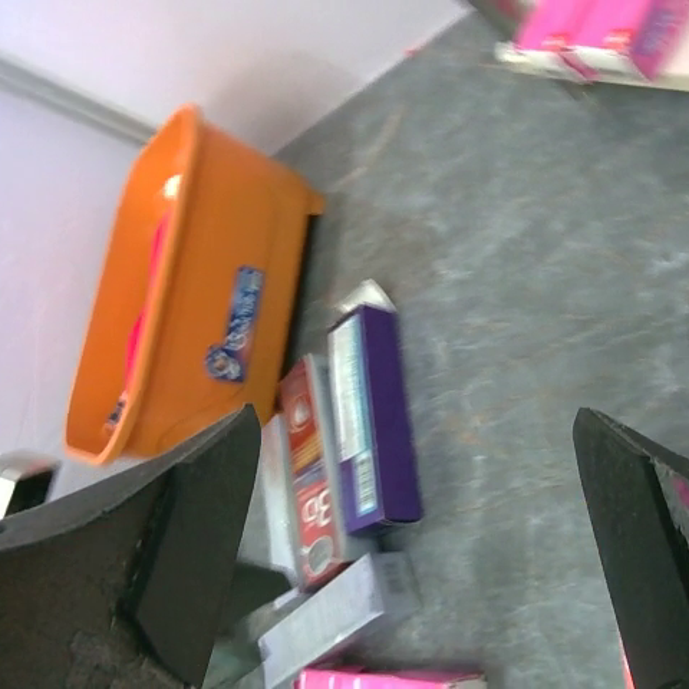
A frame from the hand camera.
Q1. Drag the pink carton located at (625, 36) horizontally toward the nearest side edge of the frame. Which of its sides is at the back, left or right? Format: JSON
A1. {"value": "left"}

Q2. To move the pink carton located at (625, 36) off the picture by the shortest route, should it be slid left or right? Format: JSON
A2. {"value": "right"}

